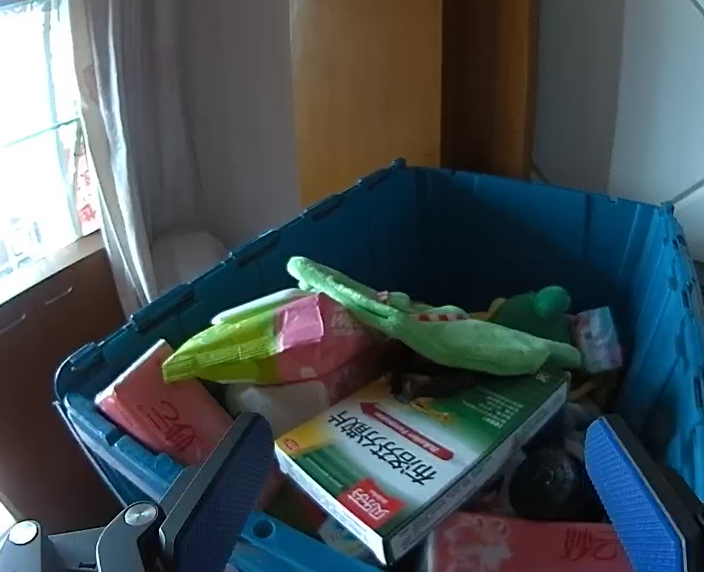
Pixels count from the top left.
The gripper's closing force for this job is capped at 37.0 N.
Say whether the spot located at (x=463, y=331) is located less than 50 cm from the camera that shot this.
Yep
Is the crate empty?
No, it holds a mix of boxes, packages and soft items.
Check which of the point at (x=196, y=175) and the point at (x=404, y=284) is farther from the camera.
point at (x=196, y=175)
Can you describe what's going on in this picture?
A large blue plastic crate sits in a room, filled with a jumble of items such as a green and white medicine box, red packages, a pink and green plastic packet and a green plush item. Two blue-padded gripper fingers reach in from the bottom of the view. Behind the crate are a wooden panel, pale walls and a bright window with a curtain.
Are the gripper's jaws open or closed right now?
Wide open.
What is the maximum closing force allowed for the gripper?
The closing force is capped at 37.0 N.
